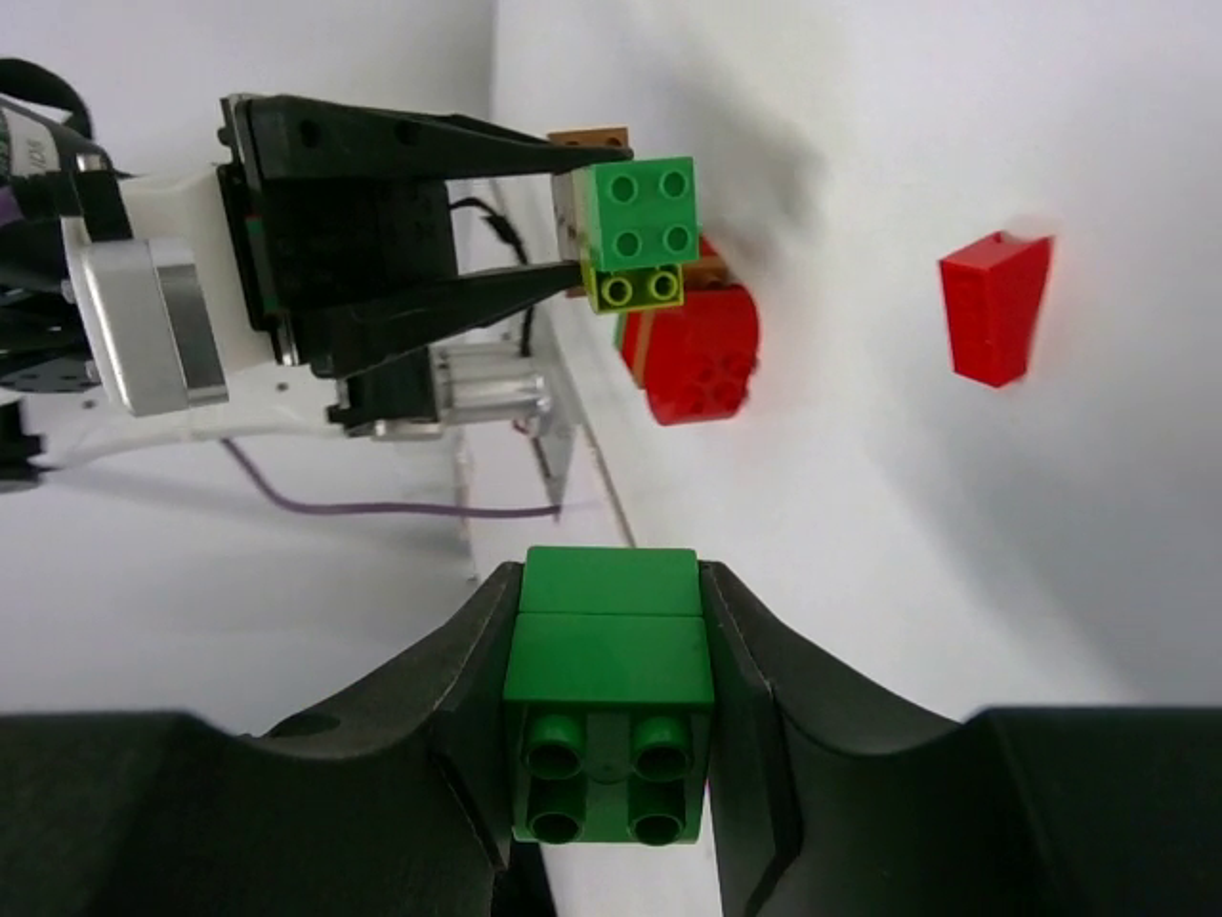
object length the red lego @ (995,277): 4 cm
the green brick @ (566,581) max extent: 3 cm
